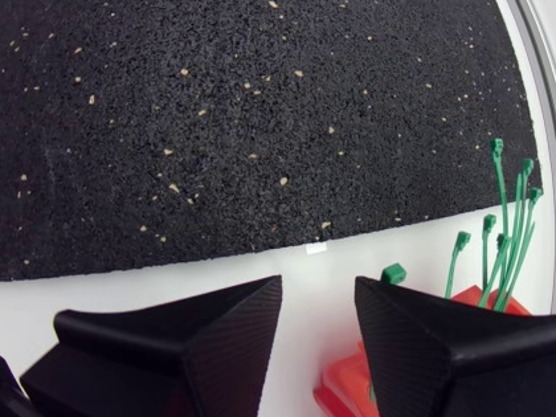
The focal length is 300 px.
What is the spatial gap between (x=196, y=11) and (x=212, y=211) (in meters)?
0.132

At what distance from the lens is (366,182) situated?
0.642 ft

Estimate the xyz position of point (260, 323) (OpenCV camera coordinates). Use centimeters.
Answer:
(-0.6, 3.4, 8.4)

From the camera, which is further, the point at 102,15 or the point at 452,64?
the point at 452,64

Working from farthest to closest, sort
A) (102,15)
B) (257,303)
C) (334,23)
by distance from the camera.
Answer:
(334,23) → (102,15) → (257,303)

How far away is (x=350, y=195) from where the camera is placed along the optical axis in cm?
19.2

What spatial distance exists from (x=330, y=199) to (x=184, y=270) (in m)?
0.101

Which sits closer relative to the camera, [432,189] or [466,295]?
[466,295]

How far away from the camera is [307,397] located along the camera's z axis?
196 millimetres

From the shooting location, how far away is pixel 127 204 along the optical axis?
15.6 cm

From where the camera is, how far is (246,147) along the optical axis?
0.174 metres

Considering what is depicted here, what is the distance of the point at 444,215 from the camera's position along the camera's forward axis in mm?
216

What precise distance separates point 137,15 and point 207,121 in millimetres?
94

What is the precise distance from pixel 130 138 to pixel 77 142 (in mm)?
35

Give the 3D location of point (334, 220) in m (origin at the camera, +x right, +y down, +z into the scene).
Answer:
(0.036, 0.008, 0.189)

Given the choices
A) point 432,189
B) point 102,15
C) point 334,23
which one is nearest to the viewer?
point 102,15

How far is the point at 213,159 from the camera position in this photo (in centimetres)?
16.9

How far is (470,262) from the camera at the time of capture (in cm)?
24.1

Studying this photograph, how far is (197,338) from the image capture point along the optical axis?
0.157 feet

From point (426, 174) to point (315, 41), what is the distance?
130 millimetres

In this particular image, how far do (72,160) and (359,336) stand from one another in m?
0.229

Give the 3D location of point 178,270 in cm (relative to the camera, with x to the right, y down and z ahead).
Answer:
(-6.1, 3.7, 17.1)
